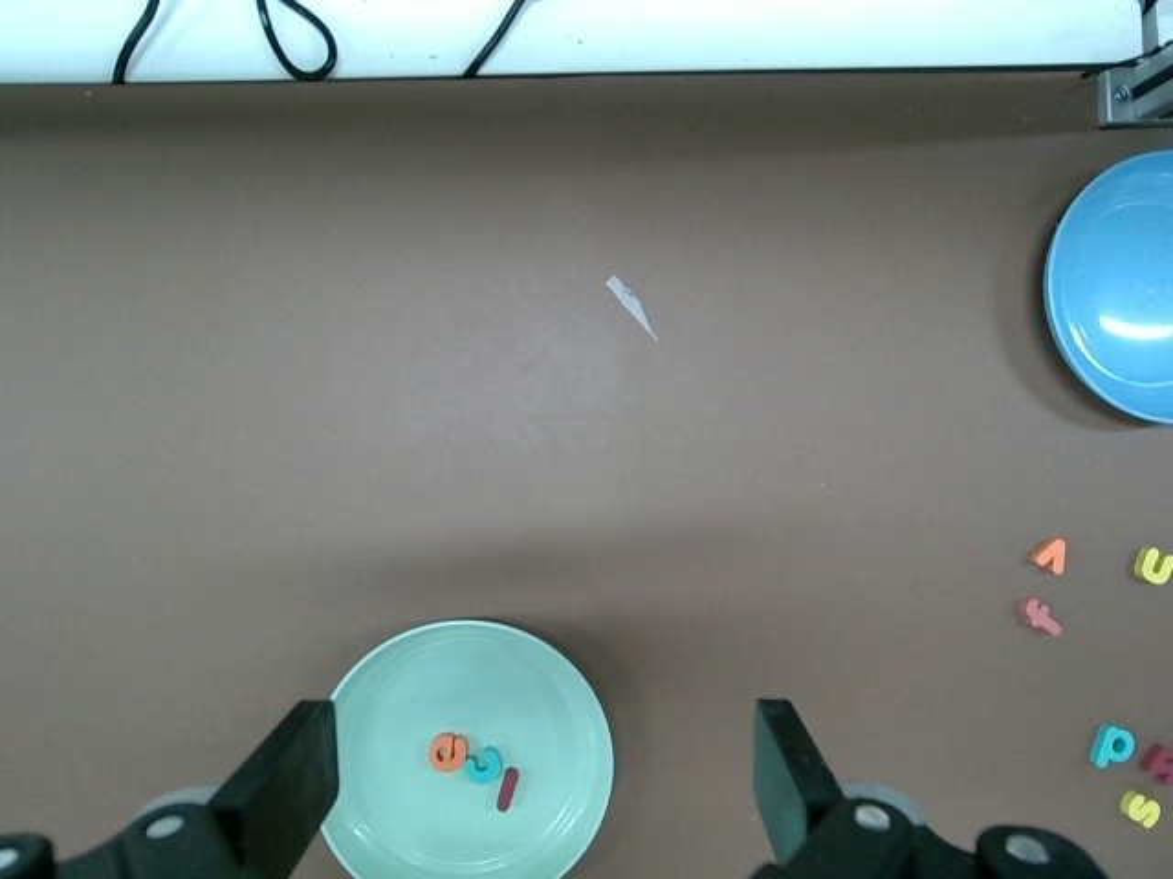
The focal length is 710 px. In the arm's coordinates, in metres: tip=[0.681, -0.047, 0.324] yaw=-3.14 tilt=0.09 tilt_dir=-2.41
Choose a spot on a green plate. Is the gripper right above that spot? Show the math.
Green plate: at (473, 678)
Spot straight below the gripper: (545, 525)
Offset right in the image ≈ -0.051 m
Offset up in the image ≈ -0.103 m
Image right, in the arm's axes = (cos(yaw), sin(yaw)) = (cos(-3.14), sin(-3.14)) = (-1.000, -0.002)
Image up, in the arm's axes = (-sin(yaw), cos(yaw)) = (0.002, -1.000)
Move = offset right × image right + offset up × image up = -0.051 × (-1.000, -0.002) + (-0.103) × (0.002, -1.000) = (0.051, 0.103) m
Goal = tip + move = (0.681, -0.047) + (0.051, 0.103) = (0.732, 0.056) m
Distance to move = √(0.051² + 0.103²) = 0.115 m
Lined up (within 0.02 m)? 0.115 ≥ 0.02, so no
